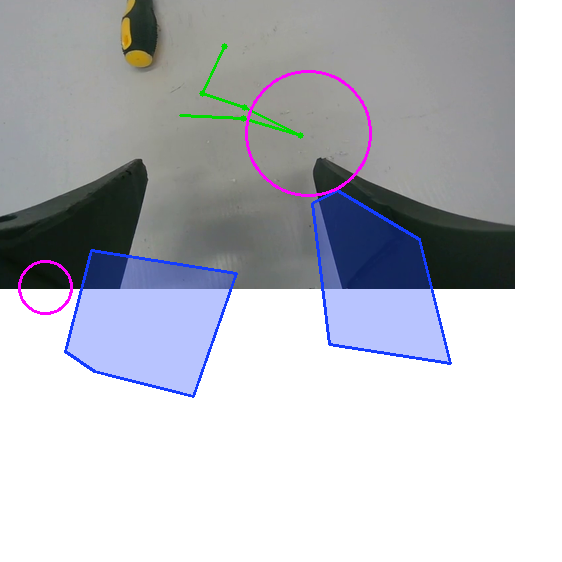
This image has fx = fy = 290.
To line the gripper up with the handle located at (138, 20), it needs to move 3 in to the left.
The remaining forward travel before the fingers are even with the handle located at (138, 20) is 5 in.
